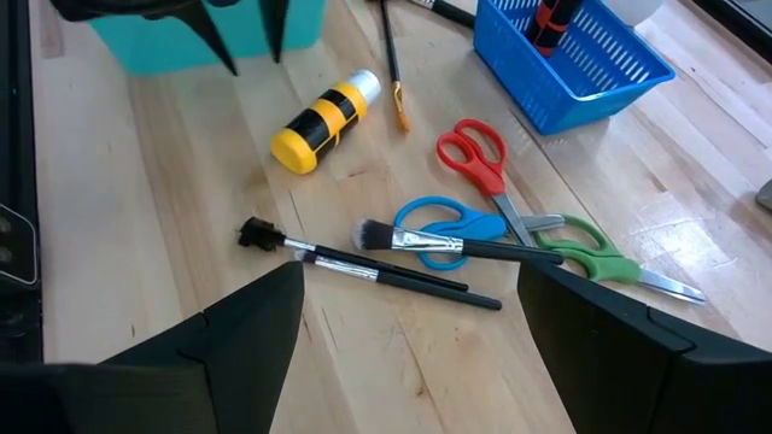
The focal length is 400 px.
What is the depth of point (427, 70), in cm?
36.7
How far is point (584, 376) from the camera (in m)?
0.083
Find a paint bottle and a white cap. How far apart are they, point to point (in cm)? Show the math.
Paint bottle: at (306, 139), depth ≈ 27.1 cm
White cap: at (366, 82), depth ≈ 30.9 cm
Offset across the image ≈ 6.4 cm
Depth offset = 30.9 - 27.1 = 3.8 cm
Total distance = √(offset across the image² + depth offset²) = √(6.4² + 3.8²) = 7.4 cm
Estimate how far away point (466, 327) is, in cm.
25.0
